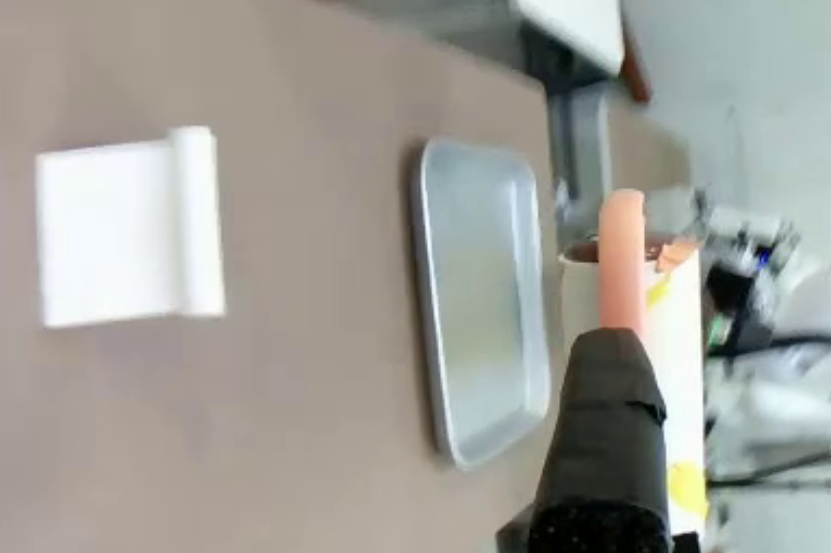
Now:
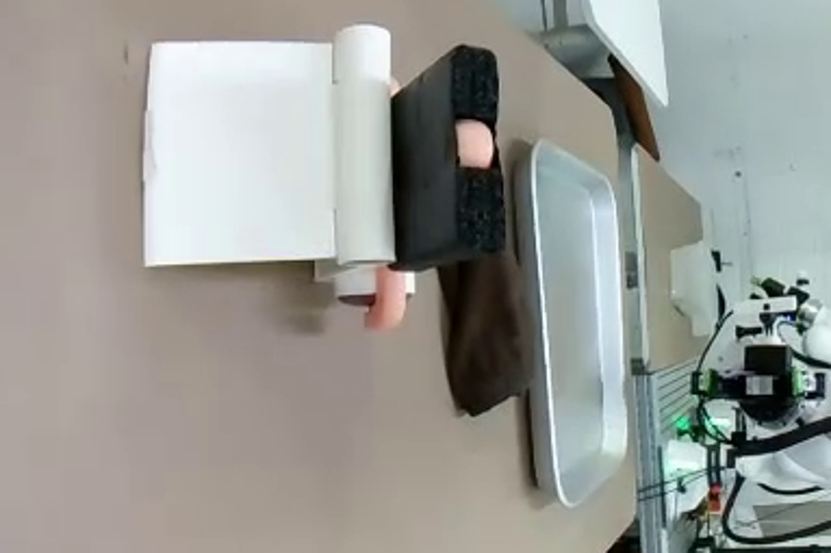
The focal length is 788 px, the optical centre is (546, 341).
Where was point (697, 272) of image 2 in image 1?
[679, 213]
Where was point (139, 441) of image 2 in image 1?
[51, 449]
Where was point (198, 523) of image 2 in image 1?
[101, 504]
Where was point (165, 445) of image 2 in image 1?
[72, 450]
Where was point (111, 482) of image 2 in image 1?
[31, 480]
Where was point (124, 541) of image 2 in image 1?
[44, 520]
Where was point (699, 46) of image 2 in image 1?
out of view
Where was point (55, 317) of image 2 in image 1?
out of view
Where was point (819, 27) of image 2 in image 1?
out of view
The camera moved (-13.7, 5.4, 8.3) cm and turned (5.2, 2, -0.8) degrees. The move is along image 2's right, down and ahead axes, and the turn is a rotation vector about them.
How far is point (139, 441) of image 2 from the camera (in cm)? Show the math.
In image 1: (51, 449)
Lens distortion: too large to triangulate
Depth by eye ≈ 30.1 cm
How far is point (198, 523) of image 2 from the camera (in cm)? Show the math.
In image 1: (101, 504)
Lens distortion: too large to triangulate
Depth by eye ≈ 33.1 cm
